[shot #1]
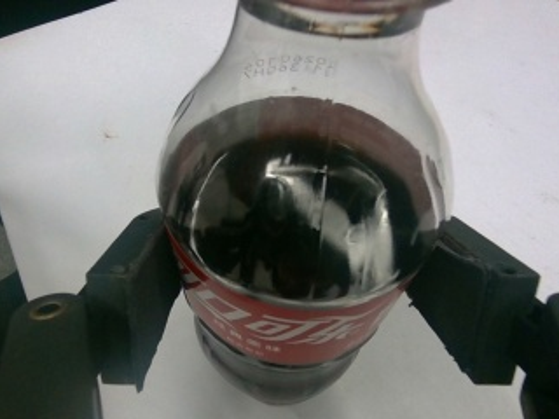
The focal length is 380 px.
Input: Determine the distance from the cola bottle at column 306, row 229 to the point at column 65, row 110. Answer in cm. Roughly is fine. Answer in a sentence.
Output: The distance from the cola bottle at column 306, row 229 to the point at column 65, row 110 is 29 centimetres.
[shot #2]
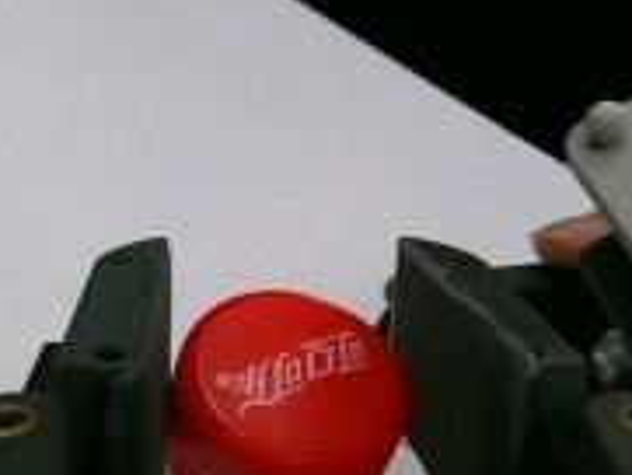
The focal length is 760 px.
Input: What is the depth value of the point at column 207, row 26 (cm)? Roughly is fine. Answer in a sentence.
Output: In camera coordinates, the point at column 207, row 26 has a depth of 52 centimetres.
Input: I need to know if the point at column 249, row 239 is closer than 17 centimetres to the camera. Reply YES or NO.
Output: NO
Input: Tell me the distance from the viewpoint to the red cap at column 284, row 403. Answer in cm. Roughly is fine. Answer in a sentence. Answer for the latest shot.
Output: The range from the camera to the red cap at column 284, row 403 is 9 centimetres.
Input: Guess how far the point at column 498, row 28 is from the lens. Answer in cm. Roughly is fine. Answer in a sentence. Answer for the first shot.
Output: Along the camera's viewing axis, the point at column 498, row 28 is 34 centimetres out.
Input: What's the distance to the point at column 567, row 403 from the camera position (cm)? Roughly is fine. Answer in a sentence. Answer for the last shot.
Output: The point at column 567, row 403 sits 8 centimetres from the camera.
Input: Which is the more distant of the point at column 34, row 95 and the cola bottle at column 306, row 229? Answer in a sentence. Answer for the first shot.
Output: Of the point at column 34, row 95 and the cola bottle at column 306, row 229, the more remote from the camera is the point at column 34, row 95.
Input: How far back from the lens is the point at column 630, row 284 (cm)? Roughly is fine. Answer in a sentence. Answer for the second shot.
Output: The distance from the camera to the point at column 630, row 284 is 12 centimetres.
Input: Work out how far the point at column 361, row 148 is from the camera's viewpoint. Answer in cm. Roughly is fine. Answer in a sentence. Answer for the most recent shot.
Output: The photo places the point at column 361, row 148 at a depth of 47 centimetres.
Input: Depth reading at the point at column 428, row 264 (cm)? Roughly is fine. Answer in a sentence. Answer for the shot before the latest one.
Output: The point at column 428, row 264 appears at a camera distance of 9 centimetres.
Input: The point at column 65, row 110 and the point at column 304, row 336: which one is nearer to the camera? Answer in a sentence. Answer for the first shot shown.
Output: Checking the point at column 65, row 110 against the point at column 304, row 336, the one with less depth is the point at column 304, row 336.
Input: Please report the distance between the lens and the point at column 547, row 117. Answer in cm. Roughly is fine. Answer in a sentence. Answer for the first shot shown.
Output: The camera is separated from the point at column 547, row 117 by 27 centimetres.
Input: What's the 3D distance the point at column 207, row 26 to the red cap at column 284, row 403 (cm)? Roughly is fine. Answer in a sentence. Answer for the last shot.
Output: A string stretched from the point at column 207, row 26 to the red cap at column 284, row 403 would measure 46 centimetres.
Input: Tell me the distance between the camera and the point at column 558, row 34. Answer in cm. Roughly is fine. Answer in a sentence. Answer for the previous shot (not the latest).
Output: Along the camera's viewing axis, the point at column 558, row 34 is 33 centimetres out.
